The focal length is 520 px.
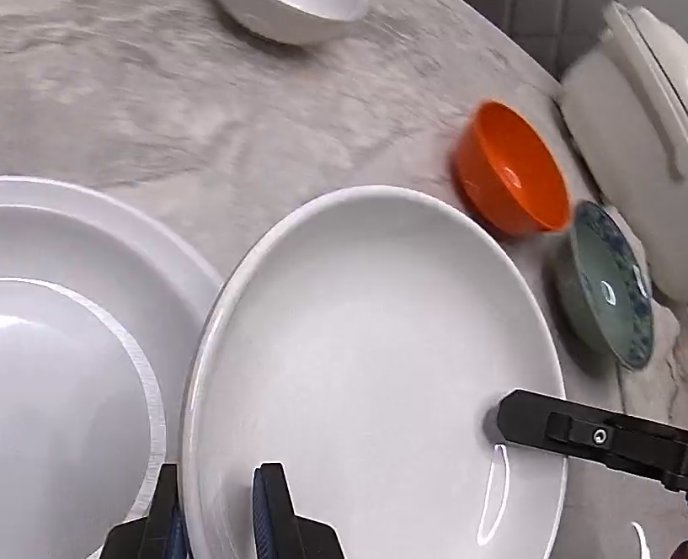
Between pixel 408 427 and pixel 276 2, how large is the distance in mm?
254

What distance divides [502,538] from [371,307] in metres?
0.099

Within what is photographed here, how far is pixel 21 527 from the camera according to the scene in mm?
155

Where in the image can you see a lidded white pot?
[667,146]

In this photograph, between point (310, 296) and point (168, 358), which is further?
point (168, 358)

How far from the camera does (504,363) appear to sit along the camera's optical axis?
0.602 ft

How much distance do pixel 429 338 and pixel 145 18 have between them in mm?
270

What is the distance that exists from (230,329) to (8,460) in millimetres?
127

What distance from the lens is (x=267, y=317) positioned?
0.411ft

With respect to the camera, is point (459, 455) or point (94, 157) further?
point (94, 157)

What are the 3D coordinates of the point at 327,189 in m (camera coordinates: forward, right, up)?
(0.311, -0.009, 0.054)

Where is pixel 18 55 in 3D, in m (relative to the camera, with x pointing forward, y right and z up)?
(0.230, -0.170, 0.133)

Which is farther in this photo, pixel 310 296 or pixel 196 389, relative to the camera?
pixel 310 296

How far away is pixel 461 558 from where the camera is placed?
157 millimetres

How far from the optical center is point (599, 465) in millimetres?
389

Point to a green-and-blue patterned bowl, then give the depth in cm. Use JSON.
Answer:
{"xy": [608, 290], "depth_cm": 45.7}

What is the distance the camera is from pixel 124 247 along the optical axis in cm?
20.1

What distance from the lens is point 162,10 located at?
0.300m

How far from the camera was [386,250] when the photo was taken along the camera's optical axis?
0.154 meters
